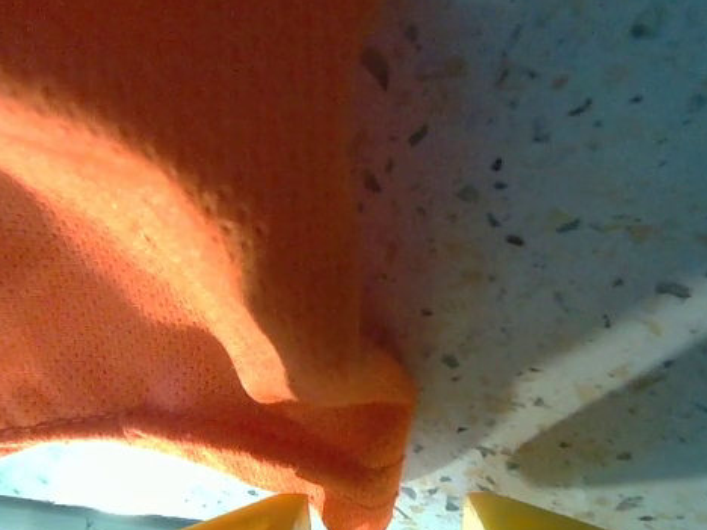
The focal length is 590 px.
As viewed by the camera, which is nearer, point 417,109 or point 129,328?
point 417,109

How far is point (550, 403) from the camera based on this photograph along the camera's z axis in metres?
0.075

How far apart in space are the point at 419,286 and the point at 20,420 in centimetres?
7.2

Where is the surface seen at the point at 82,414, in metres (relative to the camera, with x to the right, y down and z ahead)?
(-0.043, 0.024, 0.094)

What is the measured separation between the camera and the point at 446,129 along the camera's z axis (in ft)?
0.192

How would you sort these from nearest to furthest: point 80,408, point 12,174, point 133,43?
point 133,43 < point 12,174 < point 80,408

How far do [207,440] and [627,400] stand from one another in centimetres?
5.9

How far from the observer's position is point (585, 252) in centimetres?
6.1

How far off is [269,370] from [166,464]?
0.190 feet

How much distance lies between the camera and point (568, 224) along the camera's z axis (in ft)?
0.196

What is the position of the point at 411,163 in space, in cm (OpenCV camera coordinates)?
(0.6, -1.0, 6.2)

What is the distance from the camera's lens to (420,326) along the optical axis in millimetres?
74

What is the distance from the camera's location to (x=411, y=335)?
7.6cm

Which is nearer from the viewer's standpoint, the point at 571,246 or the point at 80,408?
the point at 571,246

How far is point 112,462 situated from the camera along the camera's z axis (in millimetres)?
122

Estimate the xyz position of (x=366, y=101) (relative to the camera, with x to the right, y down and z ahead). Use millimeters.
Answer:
(1, -16, 59)

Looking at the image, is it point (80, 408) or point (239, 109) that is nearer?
point (239, 109)

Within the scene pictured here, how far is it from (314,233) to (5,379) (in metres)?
0.062

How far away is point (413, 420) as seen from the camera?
0.279ft

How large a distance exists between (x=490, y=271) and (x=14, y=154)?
0.054 m

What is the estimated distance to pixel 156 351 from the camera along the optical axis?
8.5cm

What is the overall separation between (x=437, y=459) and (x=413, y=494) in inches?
0.46

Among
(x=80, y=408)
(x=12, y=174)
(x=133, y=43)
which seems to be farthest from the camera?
(x=80, y=408)
